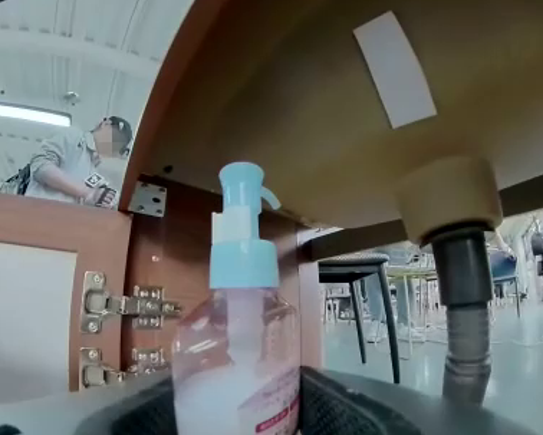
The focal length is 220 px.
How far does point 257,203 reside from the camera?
91 millimetres

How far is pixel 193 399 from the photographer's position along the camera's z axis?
5.3cm

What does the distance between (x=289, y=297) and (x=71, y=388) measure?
13.48 inches

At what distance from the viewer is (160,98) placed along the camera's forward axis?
0.331 ft

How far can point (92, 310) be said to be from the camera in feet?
0.505

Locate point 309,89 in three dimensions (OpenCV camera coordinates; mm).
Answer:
(24, -80, 131)

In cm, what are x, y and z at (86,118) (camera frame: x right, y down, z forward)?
(-226.0, -139.1, 216.5)

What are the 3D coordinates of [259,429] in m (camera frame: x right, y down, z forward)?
(-0.002, 0.070, 0.051)

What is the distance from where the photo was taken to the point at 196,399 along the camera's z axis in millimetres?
52

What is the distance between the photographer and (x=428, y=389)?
0.441 m

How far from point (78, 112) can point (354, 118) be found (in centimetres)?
332.7

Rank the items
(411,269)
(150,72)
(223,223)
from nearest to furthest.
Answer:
1. (223,223)
2. (411,269)
3. (150,72)

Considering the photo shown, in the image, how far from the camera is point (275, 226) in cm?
40.3

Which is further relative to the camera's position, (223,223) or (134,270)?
(134,270)

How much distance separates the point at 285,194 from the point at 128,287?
0.201 metres

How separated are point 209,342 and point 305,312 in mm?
361

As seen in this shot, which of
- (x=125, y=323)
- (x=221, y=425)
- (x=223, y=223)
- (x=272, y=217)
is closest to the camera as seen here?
(x=221, y=425)

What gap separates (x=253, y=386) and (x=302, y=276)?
1.200 ft

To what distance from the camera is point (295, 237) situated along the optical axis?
432 millimetres

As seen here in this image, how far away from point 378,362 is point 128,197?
1.092m

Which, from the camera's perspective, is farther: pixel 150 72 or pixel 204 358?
pixel 150 72

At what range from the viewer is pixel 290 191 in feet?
0.694

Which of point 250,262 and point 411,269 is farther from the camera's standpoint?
point 411,269
